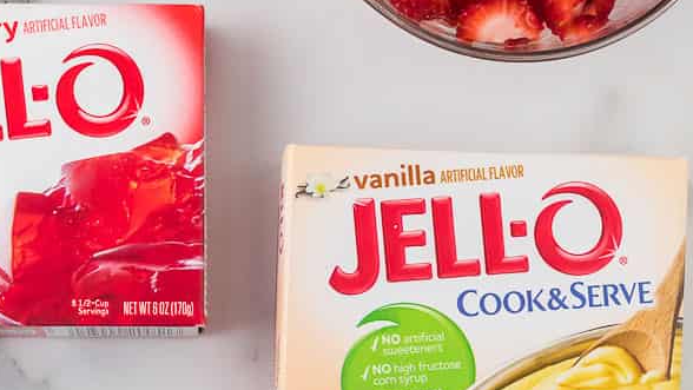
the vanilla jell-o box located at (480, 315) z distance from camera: 58.7cm
